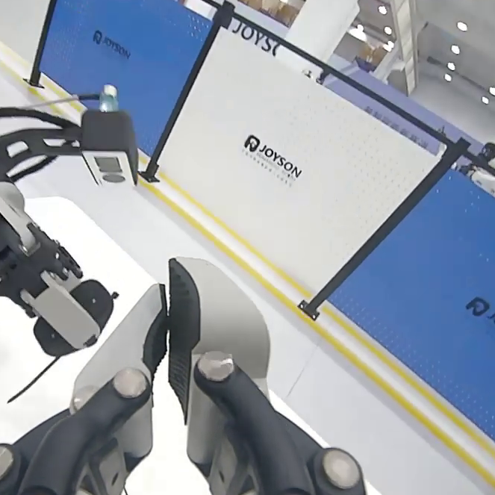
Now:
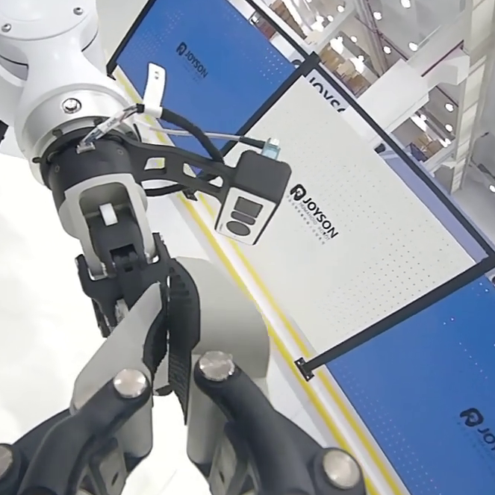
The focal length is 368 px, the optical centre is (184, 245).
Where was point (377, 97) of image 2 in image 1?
[308, 22]
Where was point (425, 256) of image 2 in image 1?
[391, 167]
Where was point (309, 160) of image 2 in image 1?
[253, 109]
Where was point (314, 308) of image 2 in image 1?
[302, 250]
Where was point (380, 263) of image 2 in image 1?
[350, 188]
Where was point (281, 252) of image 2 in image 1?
[255, 207]
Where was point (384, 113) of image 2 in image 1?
[320, 36]
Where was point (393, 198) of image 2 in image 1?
[344, 122]
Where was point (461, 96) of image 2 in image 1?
out of view
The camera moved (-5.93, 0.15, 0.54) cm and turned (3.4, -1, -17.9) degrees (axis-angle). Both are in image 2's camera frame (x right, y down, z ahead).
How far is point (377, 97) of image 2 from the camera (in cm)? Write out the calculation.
Match in image 1: (308, 22)
Lens distortion: small
Corrected for the turn = (308, 22) rotated by (-3.4, 1, 17.9) degrees = (369, 97)
Shift in x = 369 − 377 = -8 px, too small to triangulate
Depth by eye ≈ 352.5 cm
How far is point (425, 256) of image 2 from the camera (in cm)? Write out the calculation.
Match in image 1: (391, 167)
Lens distortion: too large to triangulate
Depth by eye ≈ 125.4 cm
